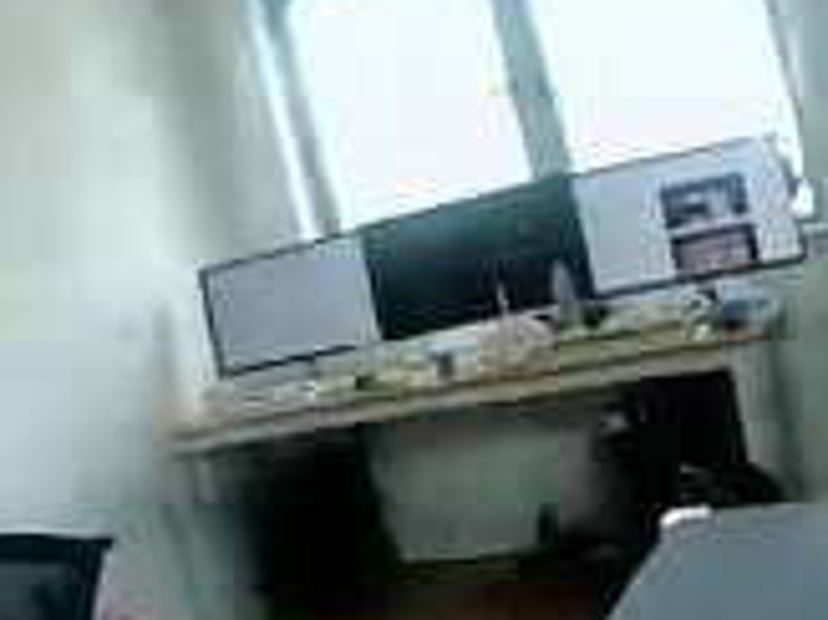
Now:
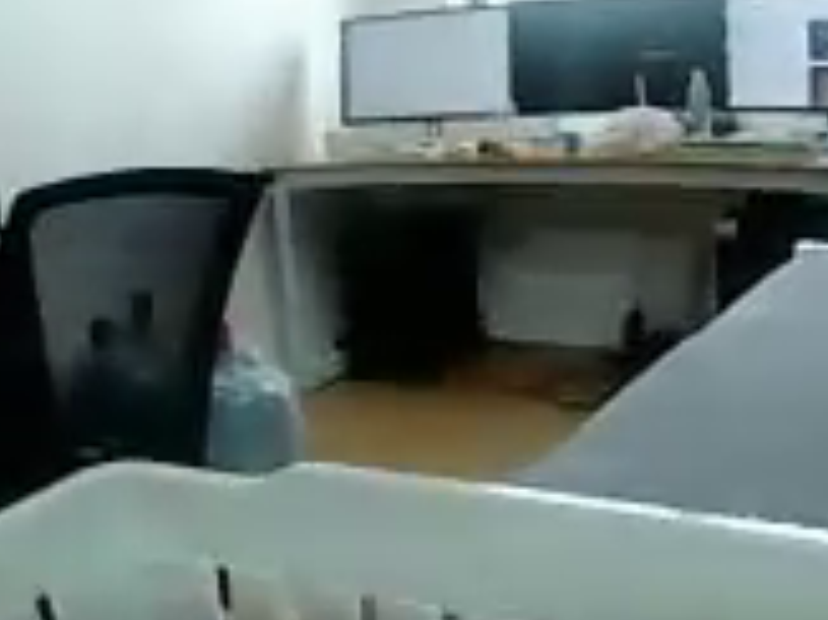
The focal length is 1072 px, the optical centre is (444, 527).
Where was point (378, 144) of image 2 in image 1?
[256, 395]
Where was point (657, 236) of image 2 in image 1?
[552, 428]
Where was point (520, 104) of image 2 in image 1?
[388, 329]
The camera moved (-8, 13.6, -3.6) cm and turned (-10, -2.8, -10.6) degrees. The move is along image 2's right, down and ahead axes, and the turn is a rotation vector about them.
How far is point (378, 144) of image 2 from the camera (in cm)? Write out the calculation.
Match in image 1: (256, 395)
Lens distortion: too large to triangulate
Depth by eye ≈ 314.2 cm
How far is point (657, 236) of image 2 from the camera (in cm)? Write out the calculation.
Match in image 1: (552, 428)
Lens distortion: too large to triangulate
Depth by eye ≈ 314.8 cm
